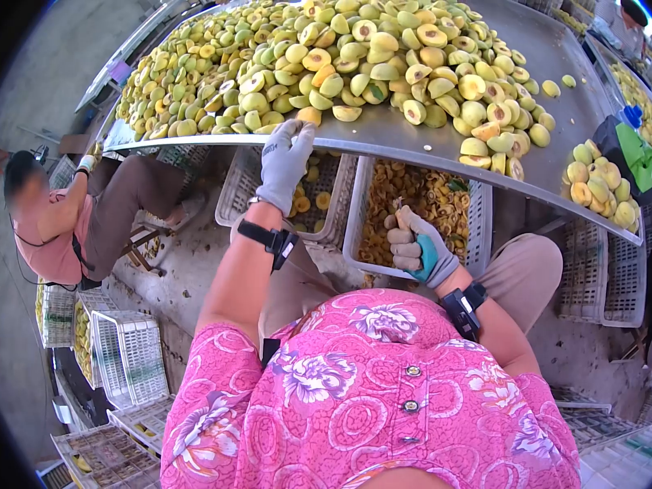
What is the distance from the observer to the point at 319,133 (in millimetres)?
550

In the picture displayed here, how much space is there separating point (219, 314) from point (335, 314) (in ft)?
0.54

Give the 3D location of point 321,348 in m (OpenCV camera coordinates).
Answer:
(-0.006, 0.104, 0.238)

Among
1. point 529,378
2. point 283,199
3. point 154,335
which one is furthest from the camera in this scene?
point 154,335

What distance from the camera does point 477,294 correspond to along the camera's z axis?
0.33m

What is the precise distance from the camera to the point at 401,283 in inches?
32.69

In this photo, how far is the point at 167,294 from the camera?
107.1 centimetres

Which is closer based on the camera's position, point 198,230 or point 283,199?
point 283,199

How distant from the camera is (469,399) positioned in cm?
16.8

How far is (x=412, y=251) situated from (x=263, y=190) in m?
0.25

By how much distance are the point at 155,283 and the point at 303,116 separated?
3.698 ft

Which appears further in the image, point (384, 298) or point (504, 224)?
point (504, 224)

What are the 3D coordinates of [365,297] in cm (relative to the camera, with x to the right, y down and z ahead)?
(5.7, 7.8, 35.4)

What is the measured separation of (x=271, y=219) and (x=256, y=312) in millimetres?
143

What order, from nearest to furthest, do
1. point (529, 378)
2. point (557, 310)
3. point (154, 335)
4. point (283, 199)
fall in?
point (529, 378), point (283, 199), point (557, 310), point (154, 335)

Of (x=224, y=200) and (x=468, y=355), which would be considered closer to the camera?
(x=468, y=355)

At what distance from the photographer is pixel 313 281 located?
50.3cm

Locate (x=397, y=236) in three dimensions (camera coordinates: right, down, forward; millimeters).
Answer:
(118, -14, 401)

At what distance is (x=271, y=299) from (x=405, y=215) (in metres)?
0.30

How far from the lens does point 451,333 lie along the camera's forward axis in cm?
29.6

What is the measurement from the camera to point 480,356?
221mm

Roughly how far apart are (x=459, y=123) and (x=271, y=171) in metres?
0.40

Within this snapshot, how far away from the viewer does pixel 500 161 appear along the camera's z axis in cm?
36.9
